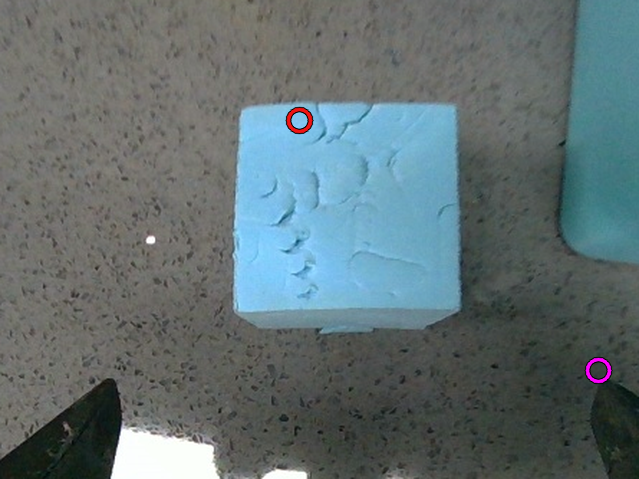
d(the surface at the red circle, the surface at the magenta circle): 133 millimetres.
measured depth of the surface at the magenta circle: 196 millimetres.
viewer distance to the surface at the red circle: 156 millimetres.
